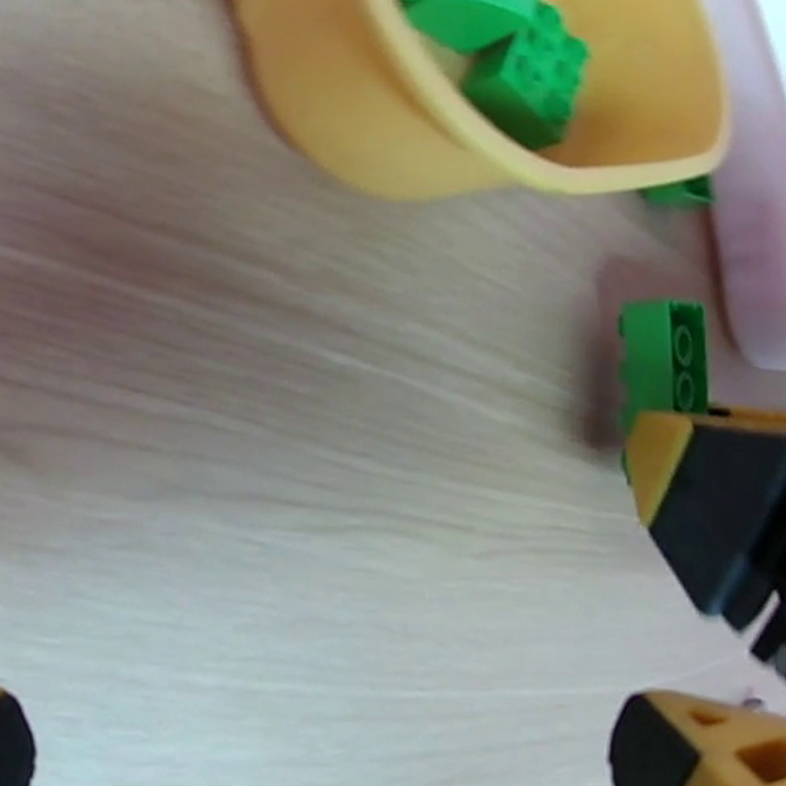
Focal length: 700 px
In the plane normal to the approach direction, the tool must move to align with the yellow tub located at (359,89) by 0.3 inches right and 3.2 inches up.
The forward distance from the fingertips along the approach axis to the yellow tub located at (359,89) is 3.4 inches.
